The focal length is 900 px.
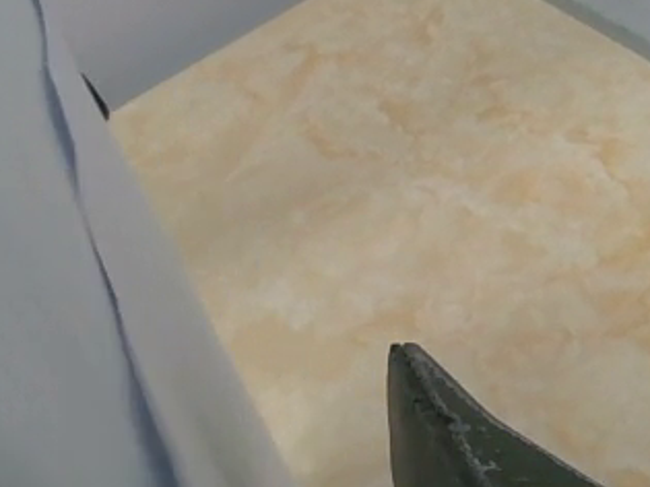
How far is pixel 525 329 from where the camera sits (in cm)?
42.8

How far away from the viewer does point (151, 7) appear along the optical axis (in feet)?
2.54

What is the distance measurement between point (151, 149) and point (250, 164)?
10.1cm

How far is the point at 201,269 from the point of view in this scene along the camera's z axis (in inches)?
21.73

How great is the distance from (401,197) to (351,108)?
0.11 metres

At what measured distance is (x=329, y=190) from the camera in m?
0.56

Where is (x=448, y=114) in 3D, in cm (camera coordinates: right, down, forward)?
(7.8, -8.2, 56.7)

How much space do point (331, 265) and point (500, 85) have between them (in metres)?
0.17

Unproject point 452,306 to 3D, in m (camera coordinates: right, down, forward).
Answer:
(0.065, 0.032, 0.455)

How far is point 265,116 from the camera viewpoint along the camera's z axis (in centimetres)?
64.6

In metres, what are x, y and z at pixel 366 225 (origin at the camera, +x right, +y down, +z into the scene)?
(0.024, -0.010, 0.522)

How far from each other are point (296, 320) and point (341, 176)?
0.12m

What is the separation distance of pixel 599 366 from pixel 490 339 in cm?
5.4

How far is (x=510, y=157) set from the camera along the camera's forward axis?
517mm

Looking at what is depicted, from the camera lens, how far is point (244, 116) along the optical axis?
2.156 feet

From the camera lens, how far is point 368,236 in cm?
51.5

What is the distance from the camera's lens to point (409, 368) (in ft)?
0.44
